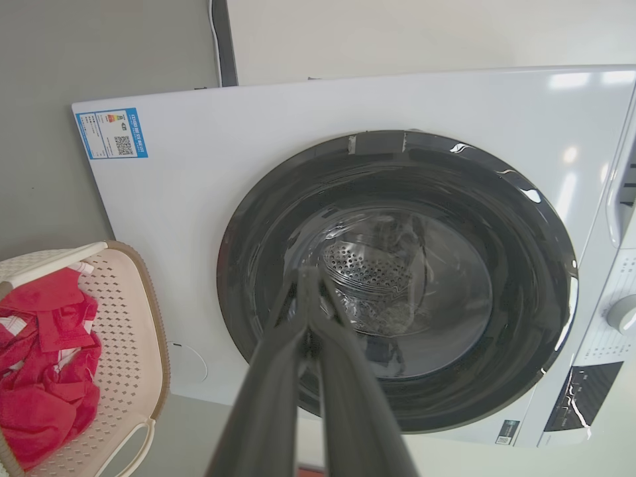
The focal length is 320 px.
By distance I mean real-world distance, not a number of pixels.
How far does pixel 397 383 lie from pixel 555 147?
1.325ft

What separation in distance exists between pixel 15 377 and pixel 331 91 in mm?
520

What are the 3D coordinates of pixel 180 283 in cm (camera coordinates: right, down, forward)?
(-24.9, 8.2, 58.0)

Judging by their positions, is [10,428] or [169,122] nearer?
[10,428]

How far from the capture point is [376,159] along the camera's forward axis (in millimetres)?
406

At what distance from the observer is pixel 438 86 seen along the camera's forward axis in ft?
1.268

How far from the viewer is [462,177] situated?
38.7 centimetres

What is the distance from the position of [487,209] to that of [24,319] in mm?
593

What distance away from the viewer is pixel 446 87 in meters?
0.385

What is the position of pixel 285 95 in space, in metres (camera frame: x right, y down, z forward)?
(-0.041, -0.182, 0.423)

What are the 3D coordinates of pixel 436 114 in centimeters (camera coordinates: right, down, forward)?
(14.1, -14.8, 39.7)

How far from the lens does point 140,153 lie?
0.501m

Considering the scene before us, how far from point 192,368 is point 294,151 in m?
0.508

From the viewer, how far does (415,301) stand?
52.2 cm

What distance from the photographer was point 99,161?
20.57 inches

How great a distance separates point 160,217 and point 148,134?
0.430ft

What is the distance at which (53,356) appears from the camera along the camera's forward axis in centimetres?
41.7

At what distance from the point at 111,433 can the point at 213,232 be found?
1.039ft

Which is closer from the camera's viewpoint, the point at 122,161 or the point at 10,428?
the point at 10,428

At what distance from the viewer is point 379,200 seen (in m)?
0.443
